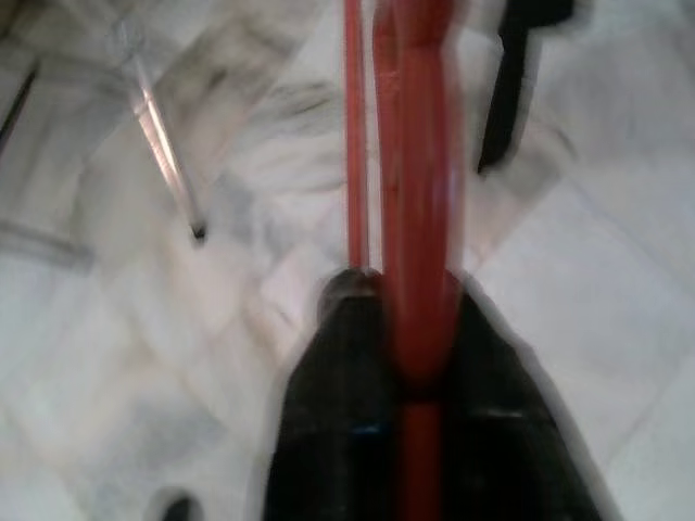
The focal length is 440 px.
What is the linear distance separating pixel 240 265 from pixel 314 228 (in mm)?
163

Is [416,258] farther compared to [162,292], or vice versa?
[162,292]

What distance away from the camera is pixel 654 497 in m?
0.606

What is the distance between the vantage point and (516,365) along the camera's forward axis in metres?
0.061

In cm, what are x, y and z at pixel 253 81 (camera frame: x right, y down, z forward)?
(-23.2, -42.5, 107.5)

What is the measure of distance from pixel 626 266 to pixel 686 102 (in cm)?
40.3

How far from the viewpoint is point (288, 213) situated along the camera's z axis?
0.897 metres

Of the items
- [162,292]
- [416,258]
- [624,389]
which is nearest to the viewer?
[416,258]

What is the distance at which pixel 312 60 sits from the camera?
1073 millimetres

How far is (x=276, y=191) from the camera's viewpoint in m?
0.924

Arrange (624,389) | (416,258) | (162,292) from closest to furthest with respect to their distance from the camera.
(416,258), (624,389), (162,292)

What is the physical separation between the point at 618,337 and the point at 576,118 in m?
0.456

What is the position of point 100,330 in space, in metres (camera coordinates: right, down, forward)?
(-0.489, 0.151, 0.859)

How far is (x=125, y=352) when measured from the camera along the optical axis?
2.730 feet

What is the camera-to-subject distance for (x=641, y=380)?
667 millimetres

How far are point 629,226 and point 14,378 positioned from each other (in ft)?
3.940

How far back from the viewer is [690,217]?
778mm

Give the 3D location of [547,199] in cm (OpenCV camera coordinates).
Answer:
(37.9, -10.4, 82.7)

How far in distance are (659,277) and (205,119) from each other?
3.248 feet

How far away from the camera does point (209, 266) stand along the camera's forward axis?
0.876 m

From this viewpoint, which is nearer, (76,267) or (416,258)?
(416,258)

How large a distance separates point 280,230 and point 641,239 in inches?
26.19

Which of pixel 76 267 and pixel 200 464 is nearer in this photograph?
pixel 200 464
